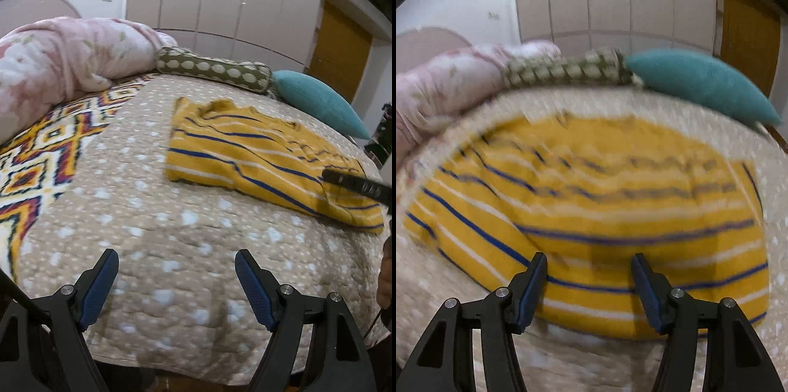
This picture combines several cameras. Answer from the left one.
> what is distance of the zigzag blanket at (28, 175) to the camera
Maybe 18.2 cm.
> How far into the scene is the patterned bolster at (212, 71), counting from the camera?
The patterned bolster at (212, 71) sits about 51.6 cm away.
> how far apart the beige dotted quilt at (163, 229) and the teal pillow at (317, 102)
About 63.3 cm, straight-line.
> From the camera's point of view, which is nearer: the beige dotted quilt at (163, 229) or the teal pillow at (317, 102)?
The beige dotted quilt.
